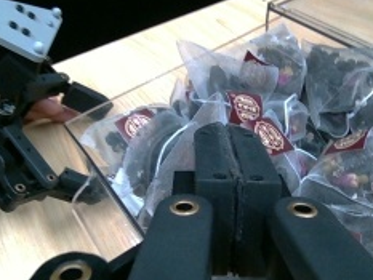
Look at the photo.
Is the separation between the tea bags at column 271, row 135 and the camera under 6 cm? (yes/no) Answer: no
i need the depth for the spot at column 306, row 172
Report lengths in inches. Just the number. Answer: 6.2
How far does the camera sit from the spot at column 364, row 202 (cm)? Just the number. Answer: 14.0
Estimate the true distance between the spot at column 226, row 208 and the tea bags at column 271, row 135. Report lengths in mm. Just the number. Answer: 79
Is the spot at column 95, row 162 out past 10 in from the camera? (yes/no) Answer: no
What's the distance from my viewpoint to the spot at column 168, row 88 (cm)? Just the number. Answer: 19.7
